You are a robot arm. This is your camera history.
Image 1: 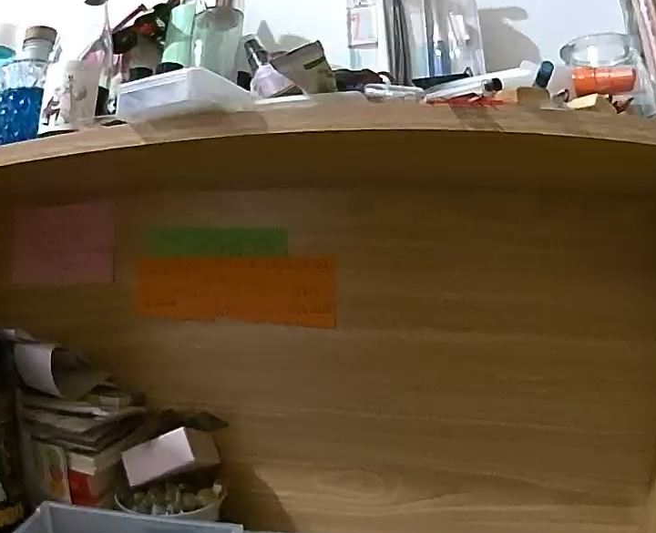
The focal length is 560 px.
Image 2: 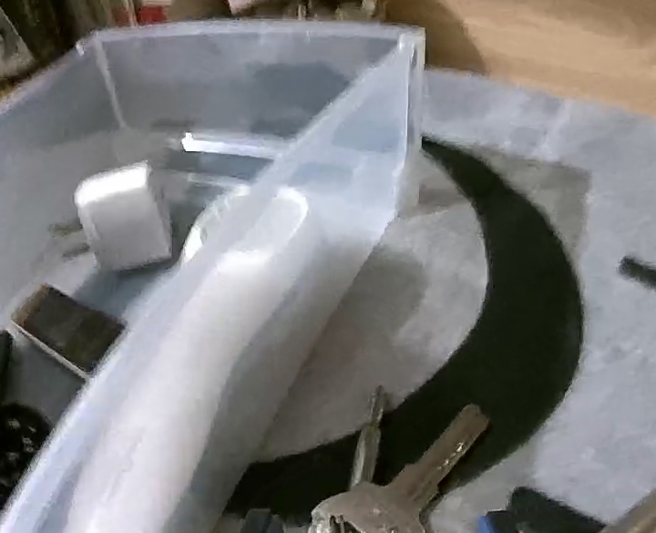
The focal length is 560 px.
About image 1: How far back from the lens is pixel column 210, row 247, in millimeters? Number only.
547

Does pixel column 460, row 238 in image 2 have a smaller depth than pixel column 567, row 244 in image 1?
Yes

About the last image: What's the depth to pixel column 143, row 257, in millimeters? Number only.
215

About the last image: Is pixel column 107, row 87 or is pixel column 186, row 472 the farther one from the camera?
pixel column 107, row 87

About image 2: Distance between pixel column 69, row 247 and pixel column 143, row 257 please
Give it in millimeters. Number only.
56

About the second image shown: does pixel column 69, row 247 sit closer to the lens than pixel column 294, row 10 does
Yes

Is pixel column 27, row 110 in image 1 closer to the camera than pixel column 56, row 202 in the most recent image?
No

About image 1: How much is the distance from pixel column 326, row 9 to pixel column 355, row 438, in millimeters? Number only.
436

